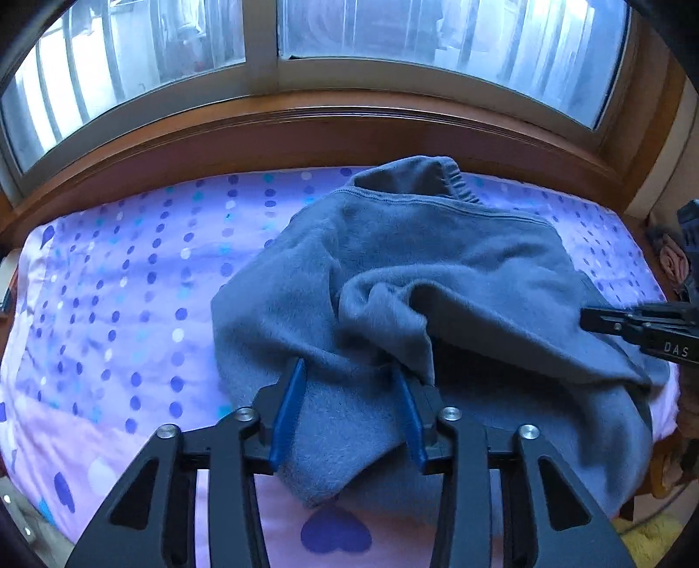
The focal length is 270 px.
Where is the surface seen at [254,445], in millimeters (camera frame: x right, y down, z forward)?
(-29, 47, 71)

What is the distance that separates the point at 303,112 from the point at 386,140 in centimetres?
10.5

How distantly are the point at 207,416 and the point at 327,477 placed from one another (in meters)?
0.119

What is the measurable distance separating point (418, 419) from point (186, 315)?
0.687 ft

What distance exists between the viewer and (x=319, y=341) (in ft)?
0.459

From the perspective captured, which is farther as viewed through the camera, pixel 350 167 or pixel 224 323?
pixel 350 167

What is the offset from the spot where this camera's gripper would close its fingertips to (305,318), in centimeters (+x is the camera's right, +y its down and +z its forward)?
(-2.2, -2.1, 1.2)

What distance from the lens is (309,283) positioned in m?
0.148

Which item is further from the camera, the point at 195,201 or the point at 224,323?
the point at 195,201

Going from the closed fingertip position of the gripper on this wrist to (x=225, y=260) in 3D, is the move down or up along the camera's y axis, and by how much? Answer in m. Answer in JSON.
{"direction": "up", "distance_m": 0.066}

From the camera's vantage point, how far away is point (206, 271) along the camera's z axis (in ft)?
0.765

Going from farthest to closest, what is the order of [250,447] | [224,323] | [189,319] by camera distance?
1. [189,319]
2. [224,323]
3. [250,447]

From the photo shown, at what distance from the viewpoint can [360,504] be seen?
0.134m

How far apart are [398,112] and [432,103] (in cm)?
8.3

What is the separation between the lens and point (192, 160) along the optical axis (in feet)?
0.866

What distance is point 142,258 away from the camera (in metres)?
0.233

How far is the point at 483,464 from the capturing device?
55mm

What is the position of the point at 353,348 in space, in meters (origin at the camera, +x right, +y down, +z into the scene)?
(0.004, 0.029, 0.141)

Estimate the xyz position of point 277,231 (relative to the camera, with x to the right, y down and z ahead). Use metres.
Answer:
(-0.070, -0.062, 0.260)

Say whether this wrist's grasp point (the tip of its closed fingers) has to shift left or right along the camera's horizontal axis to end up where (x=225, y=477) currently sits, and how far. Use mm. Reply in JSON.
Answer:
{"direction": "left", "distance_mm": 31}

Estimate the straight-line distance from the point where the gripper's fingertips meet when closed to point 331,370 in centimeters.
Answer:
0.8

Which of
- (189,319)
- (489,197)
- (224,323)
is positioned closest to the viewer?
(224,323)

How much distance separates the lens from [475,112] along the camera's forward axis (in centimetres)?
30.3

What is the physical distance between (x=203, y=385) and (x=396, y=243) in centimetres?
17.9

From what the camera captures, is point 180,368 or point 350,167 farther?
point 350,167

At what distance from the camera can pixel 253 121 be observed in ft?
0.823

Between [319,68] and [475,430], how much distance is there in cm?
40.9
